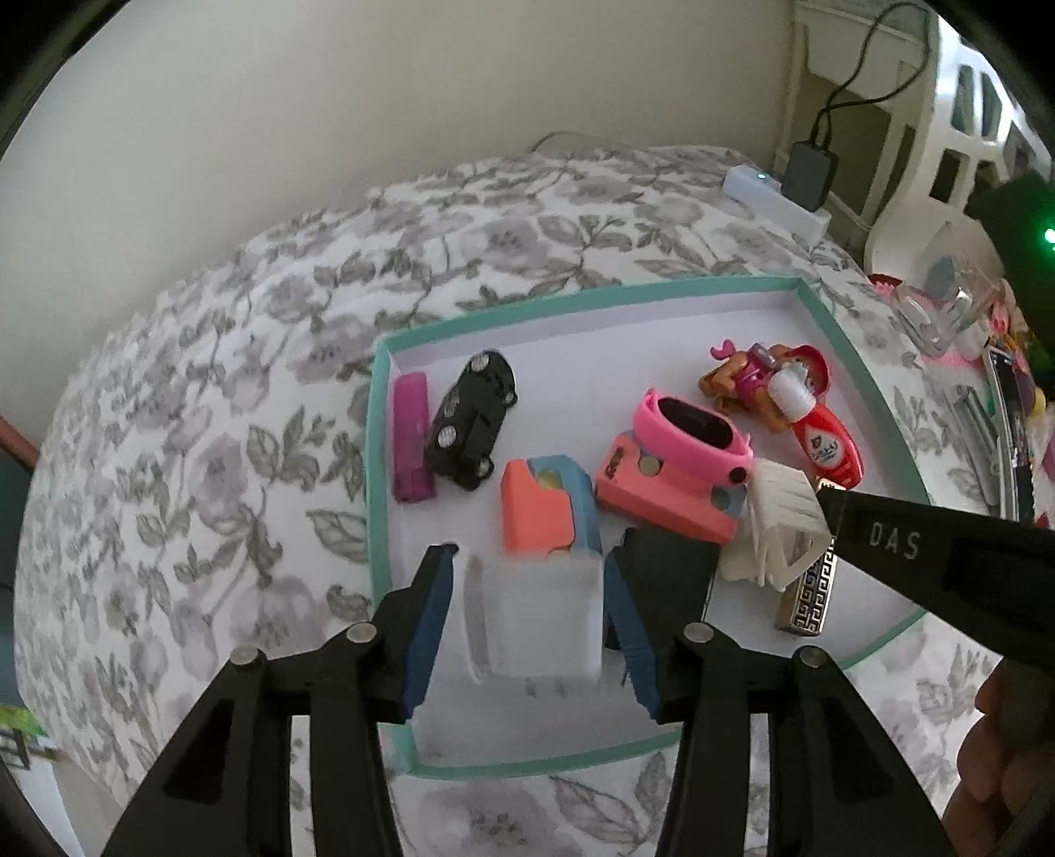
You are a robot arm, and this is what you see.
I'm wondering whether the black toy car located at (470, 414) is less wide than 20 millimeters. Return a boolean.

False

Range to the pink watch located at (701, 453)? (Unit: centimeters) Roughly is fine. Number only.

17

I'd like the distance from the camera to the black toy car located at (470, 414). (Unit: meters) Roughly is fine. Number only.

0.20

